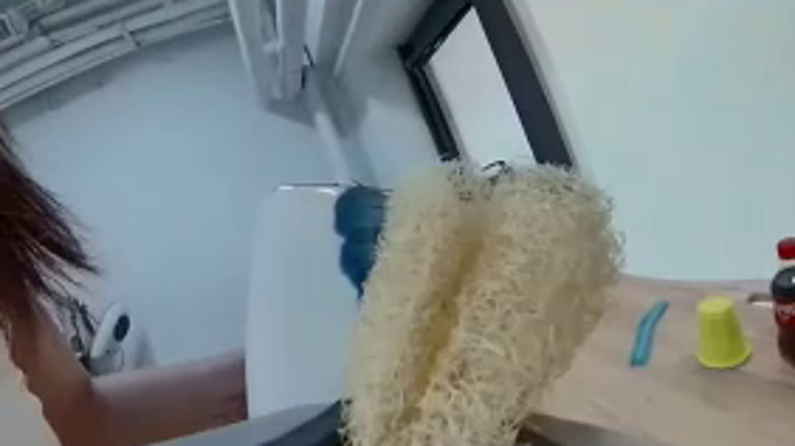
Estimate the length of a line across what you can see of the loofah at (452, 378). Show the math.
True span ≈ 4.2 cm
Opposite edges: (351, 349), (535, 402)
Span in the image = sqrt((535 - 351)^2 + (402 - 349)^2) = 191 px
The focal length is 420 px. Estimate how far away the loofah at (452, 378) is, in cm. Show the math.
Depth = focal length * true span / span in the image = 420 * 4.2 / 191 = 9.2 cm
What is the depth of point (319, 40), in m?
2.263
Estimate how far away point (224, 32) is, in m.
2.932
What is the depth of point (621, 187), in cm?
124.0
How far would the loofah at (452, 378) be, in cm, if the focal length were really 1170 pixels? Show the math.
Depth = focal length * true span / span in the image = 1170 * 4.2 / 191 = 25.7 cm
